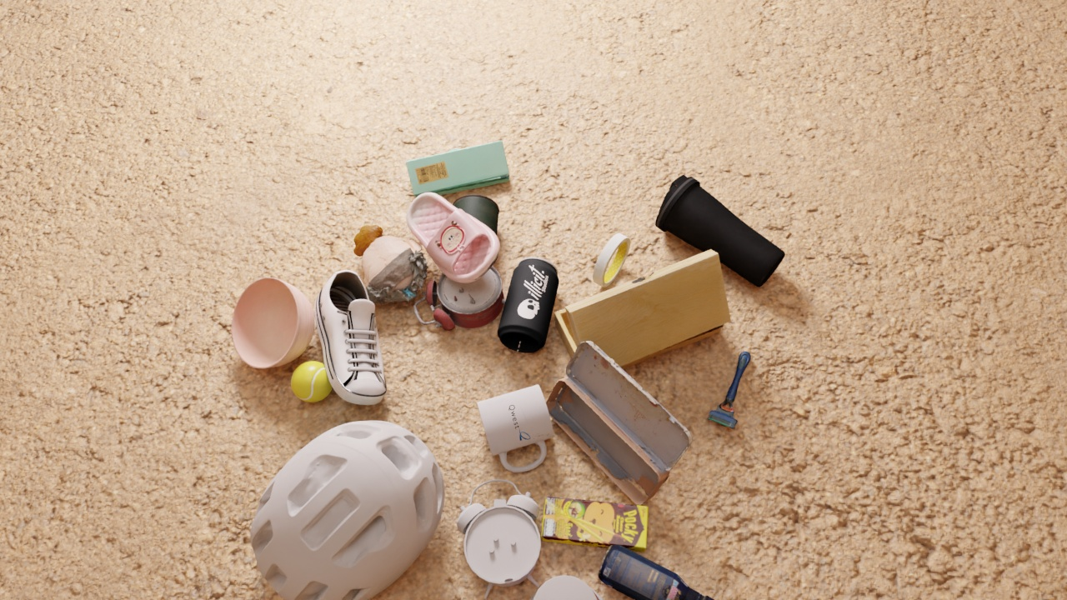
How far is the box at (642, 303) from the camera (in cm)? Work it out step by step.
Opposite edges: (566, 346), (724, 283)
Physical span ≈ 27.0 cm
Span in the image = √((724 − 566)² + (346 − 283)²) = 170 px
Focal length ≈ 760 px
Distance = focal length × physical span ÷ span in the image = 760 × 27.0 ÷ 170 = 120.7 cm
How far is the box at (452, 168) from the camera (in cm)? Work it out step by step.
Opposite edges: (410, 180), (506, 160)
Physical span ≈ 18.4 cm
Span in the image = √((506 − 410)² + (180 − 160)²) = 98 px
Distance = focal length × physical span ÷ span in the image = 760 × 18.4 ÷ 98 = 142.7 cm
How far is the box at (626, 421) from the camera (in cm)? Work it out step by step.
Opposite edges: (565, 370), (670, 471)
Physical span ≈ 21.2 cm
Span in the image = √((670 − 565)² + (471 − 370)²) = 146 px
Distance = focal length × physical span ÷ span in the image = 760 × 21.2 ÷ 146 = 110.4 cm
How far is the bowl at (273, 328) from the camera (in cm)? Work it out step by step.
Opposite edges: (273, 278), (273, 367)
Physical span ≈ 14.7 cm
Span in the image = 367 − 278 = 89 px
Distance = focal length × physical span ÷ span in the image = 760 × 14.7 ÷ 89 = 125.5 cm
